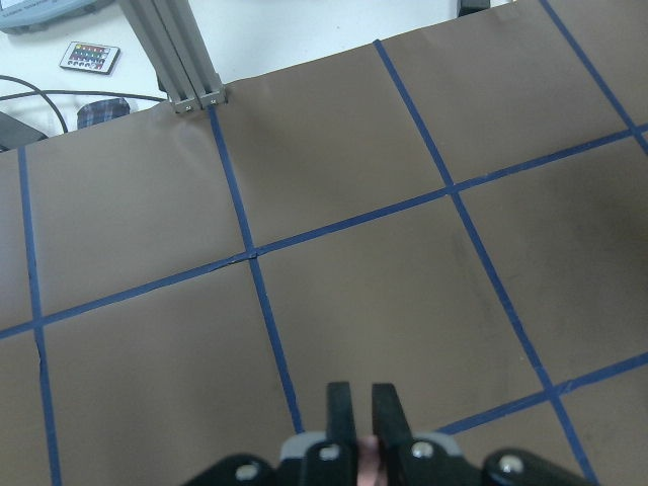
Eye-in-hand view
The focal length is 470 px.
Operator: Tell me: point (114, 314) or point (248, 33), which is nearer the camera?
Robot: Point (114, 314)
Operator: What's the distance between point (114, 314) and point (298, 213)? Measure in centimeters.
Robot: 22.9 cm
Operator: distance from camera to point (298, 213)? Measure in centimeters.
Robot: 54.1 cm
Operator: Depth reading at point (315, 152)? Measure in centimeters.
Robot: 56.9 cm
Operator: Less than 80 cm between the lens and point (155, 295)?
Robot: Yep
